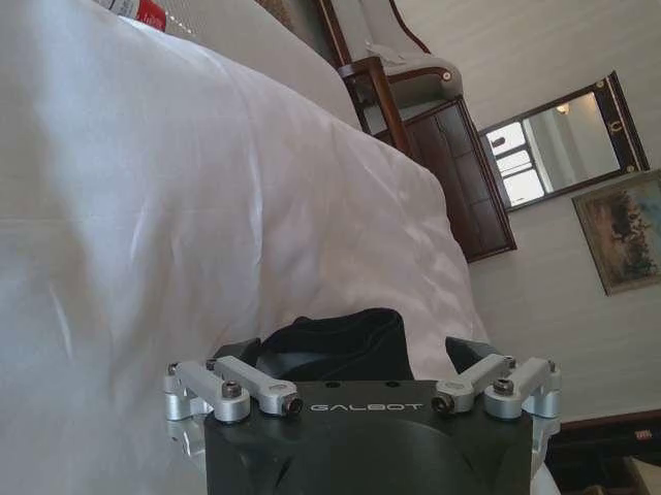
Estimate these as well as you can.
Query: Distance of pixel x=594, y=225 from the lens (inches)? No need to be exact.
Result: 122
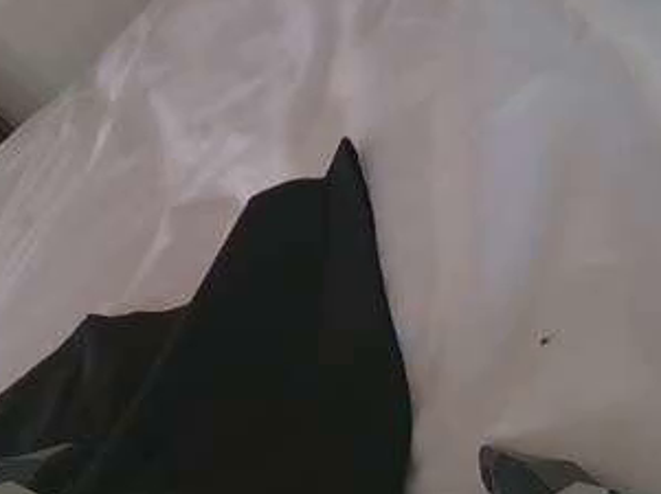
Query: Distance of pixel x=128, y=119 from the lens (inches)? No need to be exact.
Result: 29
